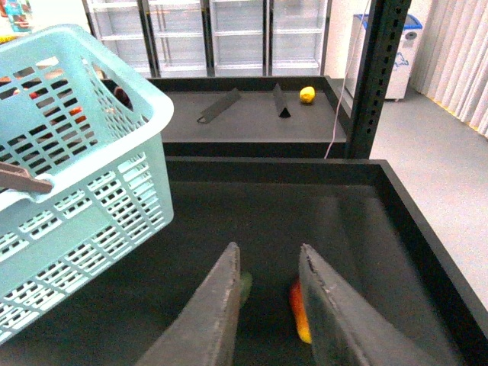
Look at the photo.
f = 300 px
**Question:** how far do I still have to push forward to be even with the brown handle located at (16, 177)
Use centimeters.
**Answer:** 9.5 centimeters in the pointing direction.

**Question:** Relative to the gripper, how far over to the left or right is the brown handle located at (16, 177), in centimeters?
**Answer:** 15.5 centimeters to the left to line up with the brown handle located at (16, 177).

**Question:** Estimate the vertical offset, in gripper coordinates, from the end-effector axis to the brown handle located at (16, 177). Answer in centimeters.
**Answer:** The TCP, moving up or down in the gripper frame to center on the brown handle located at (16, 177), needs to go 2.2 centimeters down.

